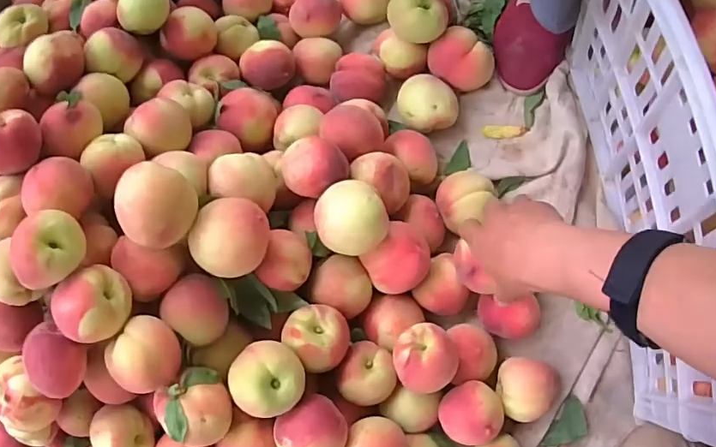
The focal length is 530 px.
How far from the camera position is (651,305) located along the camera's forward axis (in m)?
0.244

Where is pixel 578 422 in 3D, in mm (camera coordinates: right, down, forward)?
(260, 215, 537)

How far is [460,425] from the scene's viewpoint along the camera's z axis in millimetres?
505

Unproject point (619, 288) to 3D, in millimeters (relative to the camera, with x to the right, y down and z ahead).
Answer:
(142, 29, 259)

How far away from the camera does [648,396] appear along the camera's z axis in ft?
1.691

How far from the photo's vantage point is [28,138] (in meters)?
0.438

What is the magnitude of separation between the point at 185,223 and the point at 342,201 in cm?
14.8

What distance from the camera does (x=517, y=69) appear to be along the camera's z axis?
0.645 m

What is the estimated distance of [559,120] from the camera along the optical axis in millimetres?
617

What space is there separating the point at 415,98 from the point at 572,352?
0.351 meters

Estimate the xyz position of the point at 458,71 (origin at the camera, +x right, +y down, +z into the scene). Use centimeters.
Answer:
(12.6, -19.2, 63.4)

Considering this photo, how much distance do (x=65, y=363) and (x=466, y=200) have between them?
0.440 m

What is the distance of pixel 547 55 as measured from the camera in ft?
2.110

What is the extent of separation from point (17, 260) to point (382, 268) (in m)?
0.347

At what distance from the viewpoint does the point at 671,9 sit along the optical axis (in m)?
0.329

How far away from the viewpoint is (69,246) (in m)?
0.397
